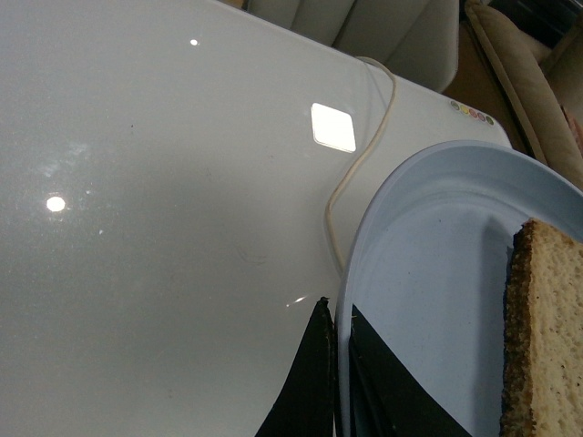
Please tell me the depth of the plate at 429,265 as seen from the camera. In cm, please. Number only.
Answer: 13.6
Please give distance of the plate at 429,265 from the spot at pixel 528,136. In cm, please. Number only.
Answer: 134.0
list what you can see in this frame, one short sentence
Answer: I can see a plate with a piece of bread or cake on it, dark gripper fingers, a pale cord, a shiny white table and part of a cushioned seat.
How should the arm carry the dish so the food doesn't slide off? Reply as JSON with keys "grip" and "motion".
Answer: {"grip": "hold the rim firmly", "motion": "keep it level and move slowly"}
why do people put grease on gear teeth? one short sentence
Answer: Grease cuts friction and wear where the teeth rub against each other.
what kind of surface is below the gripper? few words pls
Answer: a glossy white tabletop
